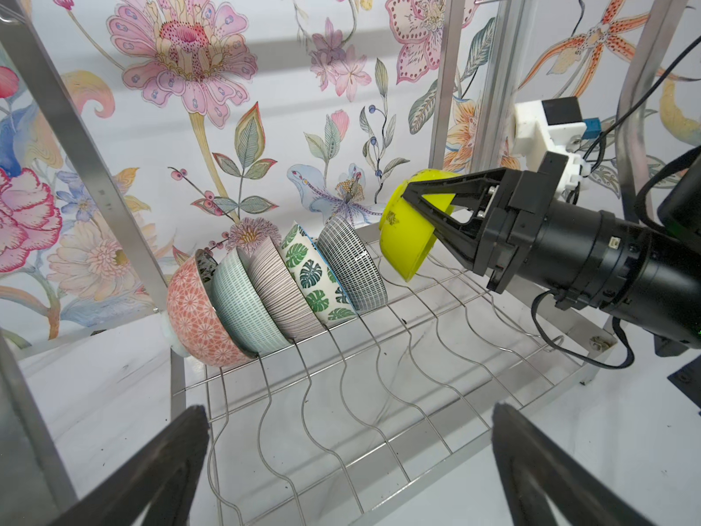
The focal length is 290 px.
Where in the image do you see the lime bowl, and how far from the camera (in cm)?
(403, 237), 26.5 cm

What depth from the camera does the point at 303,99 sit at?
1.400 ft

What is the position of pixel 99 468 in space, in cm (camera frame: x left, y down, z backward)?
(22.9, 17.5, -27.4)

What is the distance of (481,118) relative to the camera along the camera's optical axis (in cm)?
55.7

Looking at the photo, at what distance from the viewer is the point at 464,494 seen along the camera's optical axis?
0.245 metres

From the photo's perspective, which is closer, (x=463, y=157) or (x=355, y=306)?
(x=355, y=306)

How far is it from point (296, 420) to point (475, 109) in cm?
56.8

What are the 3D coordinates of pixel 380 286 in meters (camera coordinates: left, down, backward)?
(-0.031, 0.022, -0.304)

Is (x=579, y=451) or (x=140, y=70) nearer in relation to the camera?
(x=579, y=451)

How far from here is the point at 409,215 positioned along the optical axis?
25.8 centimetres

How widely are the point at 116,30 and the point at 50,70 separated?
147 mm

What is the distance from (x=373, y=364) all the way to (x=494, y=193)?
0.216 m

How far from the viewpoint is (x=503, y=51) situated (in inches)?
19.29

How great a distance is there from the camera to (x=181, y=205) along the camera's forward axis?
0.423 m

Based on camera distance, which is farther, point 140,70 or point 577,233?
point 140,70

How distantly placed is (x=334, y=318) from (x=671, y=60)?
18.84 inches

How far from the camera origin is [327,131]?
18.32 inches

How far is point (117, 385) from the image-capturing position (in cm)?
33.7
